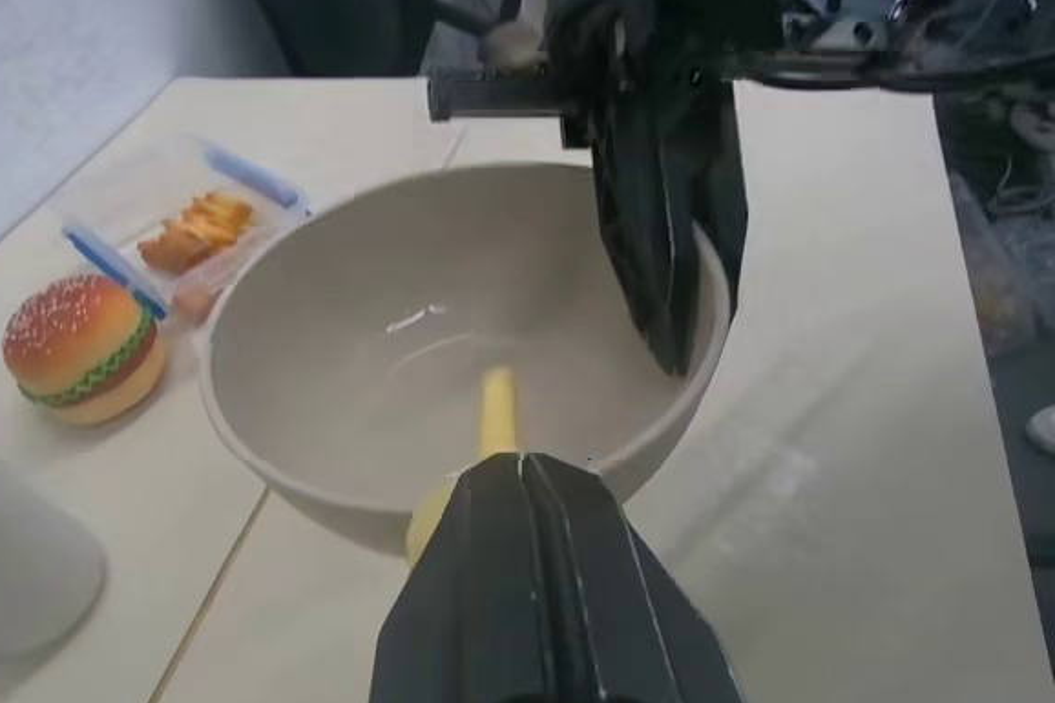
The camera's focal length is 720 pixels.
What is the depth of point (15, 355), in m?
0.416
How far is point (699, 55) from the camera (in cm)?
17.6
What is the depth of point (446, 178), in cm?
22.0
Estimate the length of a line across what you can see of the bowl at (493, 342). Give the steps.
Actual size: about 12.8 cm
Opposite edges: (204, 403), (729, 294)
Size in pixels = sqrt((729 - 204)^2 + (403 - 294)^2) = 536 px
